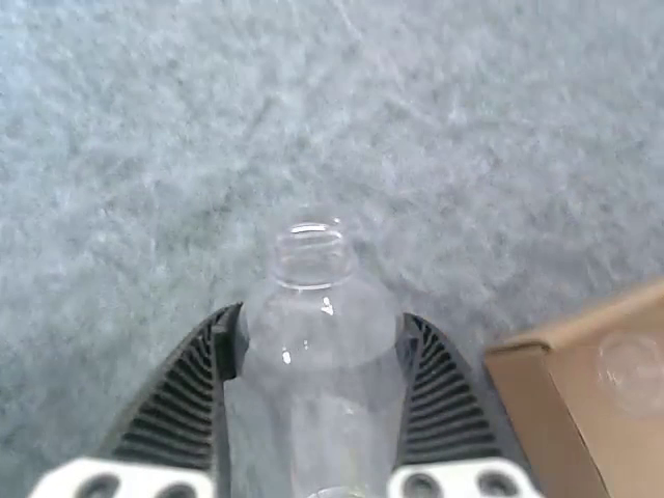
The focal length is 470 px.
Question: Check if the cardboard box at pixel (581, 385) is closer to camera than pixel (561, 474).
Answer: No

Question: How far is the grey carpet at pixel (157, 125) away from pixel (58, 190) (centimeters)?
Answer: 5.4 cm

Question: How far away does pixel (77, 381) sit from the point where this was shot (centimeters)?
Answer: 19.0 cm

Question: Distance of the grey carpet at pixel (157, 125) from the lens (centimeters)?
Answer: 23.1 cm

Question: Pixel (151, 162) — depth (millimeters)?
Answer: 224 mm

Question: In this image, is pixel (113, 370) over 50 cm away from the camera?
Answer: No

